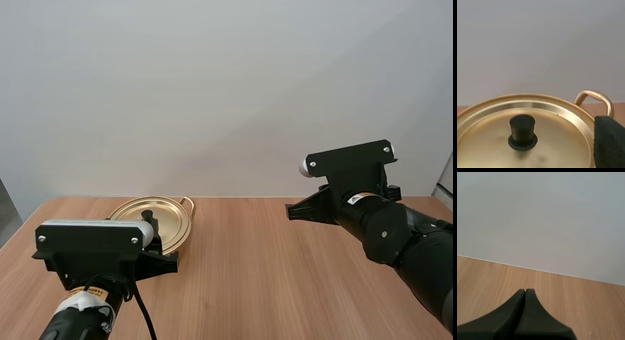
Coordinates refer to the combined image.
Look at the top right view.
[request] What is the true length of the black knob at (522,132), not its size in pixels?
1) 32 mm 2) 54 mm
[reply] 1
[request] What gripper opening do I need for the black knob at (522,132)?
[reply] 20 mm
